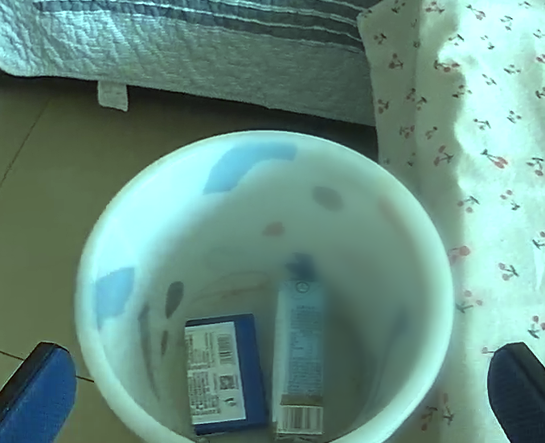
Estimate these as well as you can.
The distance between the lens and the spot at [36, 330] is 51.0 cm.
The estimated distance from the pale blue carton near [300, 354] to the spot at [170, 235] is 12.2 cm.
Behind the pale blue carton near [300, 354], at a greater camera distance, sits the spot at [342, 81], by 19.5 cm.
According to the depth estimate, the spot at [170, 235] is 29.7 cm from the camera.
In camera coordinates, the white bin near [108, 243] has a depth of 24.3 cm.
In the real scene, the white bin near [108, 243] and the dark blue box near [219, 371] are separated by 15.6 cm, point to point.
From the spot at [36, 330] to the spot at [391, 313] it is 40.9 cm.
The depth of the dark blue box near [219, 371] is 35.4 cm.
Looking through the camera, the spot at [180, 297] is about 35.9 cm away.
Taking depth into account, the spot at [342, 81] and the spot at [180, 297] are 30.7 cm apart.
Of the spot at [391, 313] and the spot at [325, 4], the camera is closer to the spot at [391, 313].
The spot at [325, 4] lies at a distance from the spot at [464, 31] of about 16.4 cm.
